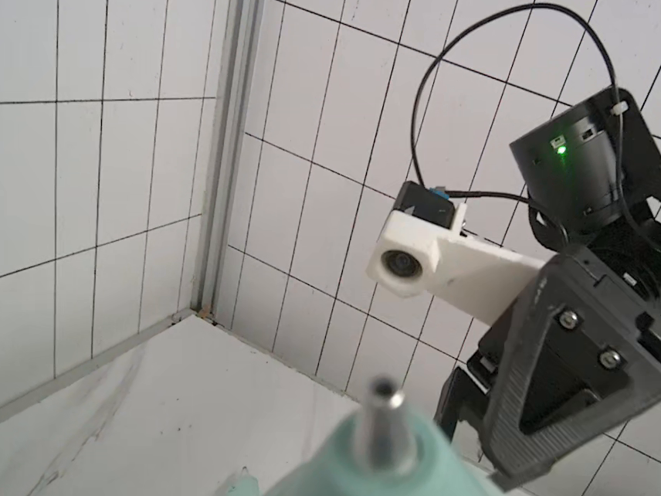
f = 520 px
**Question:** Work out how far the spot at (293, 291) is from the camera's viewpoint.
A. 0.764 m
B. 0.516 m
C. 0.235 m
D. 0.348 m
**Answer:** A

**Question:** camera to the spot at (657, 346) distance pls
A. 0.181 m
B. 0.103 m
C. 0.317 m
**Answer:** A

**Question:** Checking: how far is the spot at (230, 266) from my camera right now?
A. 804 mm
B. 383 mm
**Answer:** A

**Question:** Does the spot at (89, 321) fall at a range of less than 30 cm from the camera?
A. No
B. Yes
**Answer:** A

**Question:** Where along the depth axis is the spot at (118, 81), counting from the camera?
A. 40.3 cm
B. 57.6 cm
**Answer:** B

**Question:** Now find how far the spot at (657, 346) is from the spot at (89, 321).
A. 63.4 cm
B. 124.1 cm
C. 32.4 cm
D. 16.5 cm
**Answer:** A

